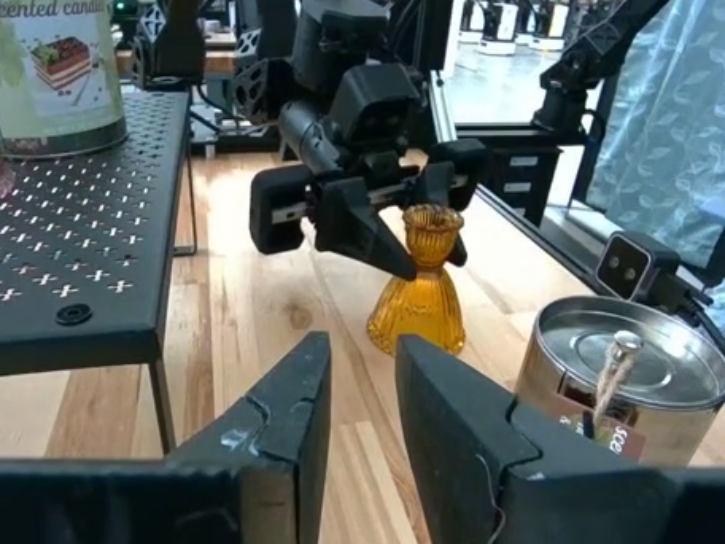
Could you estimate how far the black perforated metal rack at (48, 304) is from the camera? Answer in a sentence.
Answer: That's 0.151 m.
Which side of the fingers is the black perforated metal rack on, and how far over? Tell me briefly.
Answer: Close to 0.090 m to the left.
